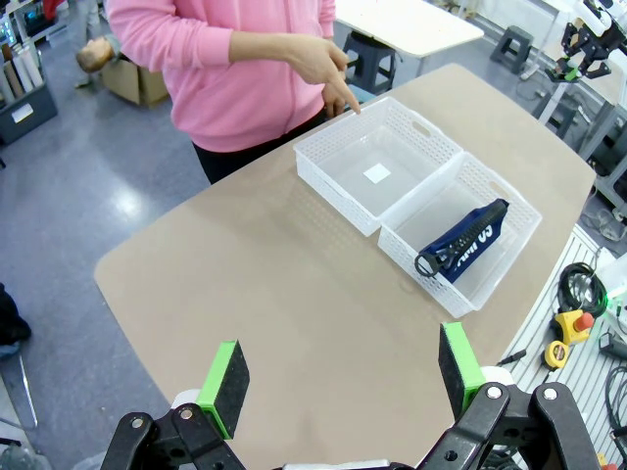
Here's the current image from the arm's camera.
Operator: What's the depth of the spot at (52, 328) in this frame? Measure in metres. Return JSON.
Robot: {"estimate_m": 1.310}
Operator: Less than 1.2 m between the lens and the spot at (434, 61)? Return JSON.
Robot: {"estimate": false}
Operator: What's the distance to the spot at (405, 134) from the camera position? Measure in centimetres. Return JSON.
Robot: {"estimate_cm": 76.9}
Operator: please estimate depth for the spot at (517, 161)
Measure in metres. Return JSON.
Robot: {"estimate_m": 0.805}
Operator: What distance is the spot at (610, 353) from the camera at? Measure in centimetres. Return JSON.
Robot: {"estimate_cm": 65.9}
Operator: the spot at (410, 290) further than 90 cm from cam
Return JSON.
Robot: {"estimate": false}
